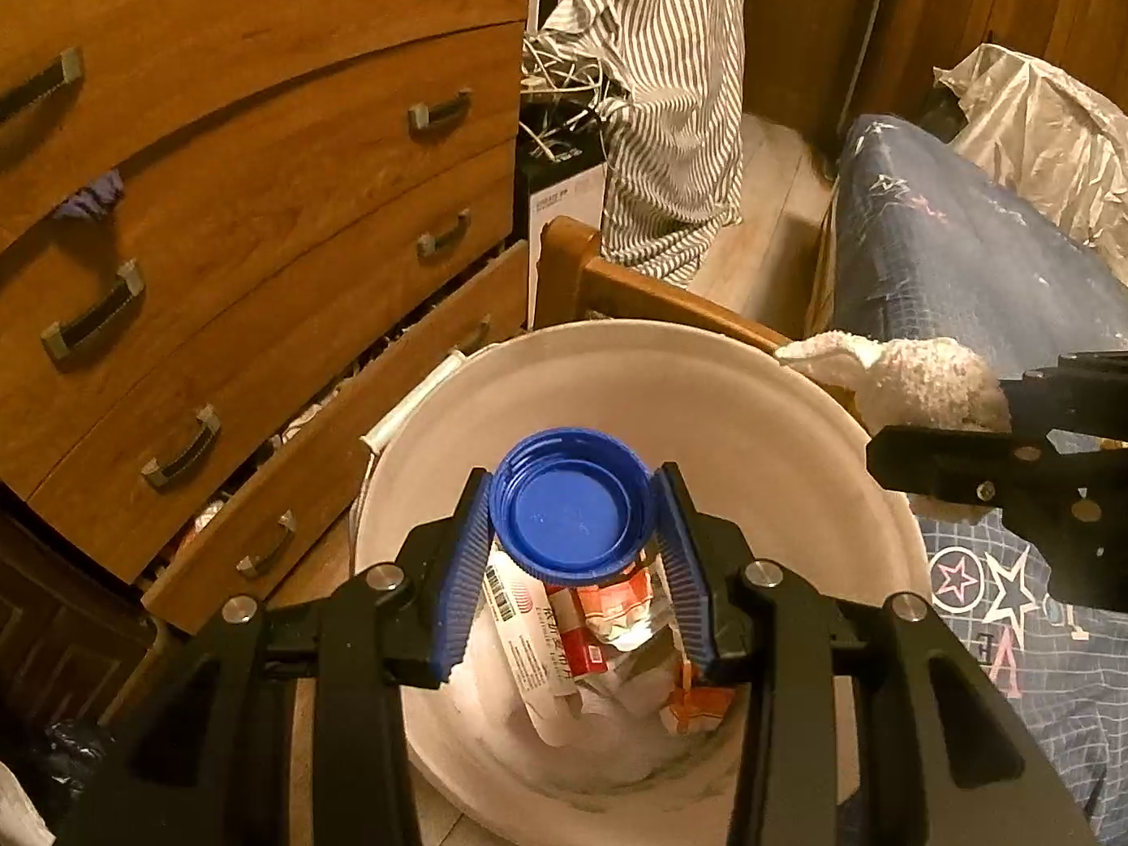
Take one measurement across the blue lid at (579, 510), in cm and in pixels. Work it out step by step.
Physical size ~ 4.0 cm
Edges: (504, 457), (639, 553)
Size in the image = sqrt((639 - 504)**2 + (553 - 457)**2) = 166 px
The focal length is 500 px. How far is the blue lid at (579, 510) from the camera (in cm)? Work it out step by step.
Distance from the camera = focal length * physical size / size in the image = 500 * 4.0 / 166 = 12.0 cm
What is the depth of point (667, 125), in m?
0.939
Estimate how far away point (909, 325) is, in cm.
35.0
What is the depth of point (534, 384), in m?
0.250
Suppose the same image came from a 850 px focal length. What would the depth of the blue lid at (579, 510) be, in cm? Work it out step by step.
Distance from the camera = focal length * physical size / size in the image = 850 * 4.0 / 166 = 20.5 cm
